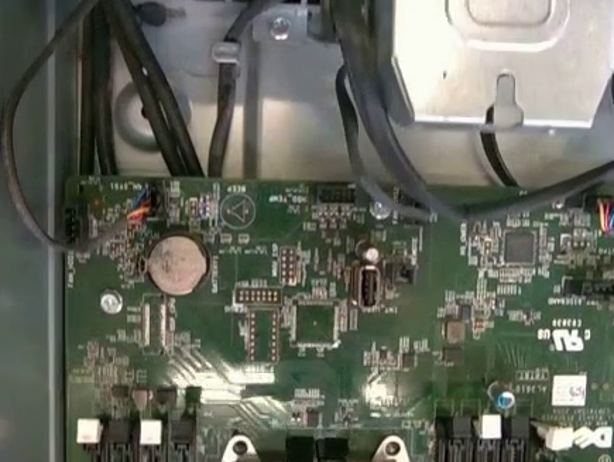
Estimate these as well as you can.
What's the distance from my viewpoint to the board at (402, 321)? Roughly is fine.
approx. 20 centimetres

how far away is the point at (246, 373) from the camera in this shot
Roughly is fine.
approx. 20 centimetres

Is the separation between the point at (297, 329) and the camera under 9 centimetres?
no

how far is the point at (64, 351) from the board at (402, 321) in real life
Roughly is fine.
approx. 12 centimetres

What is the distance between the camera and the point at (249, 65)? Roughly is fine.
approx. 21 centimetres

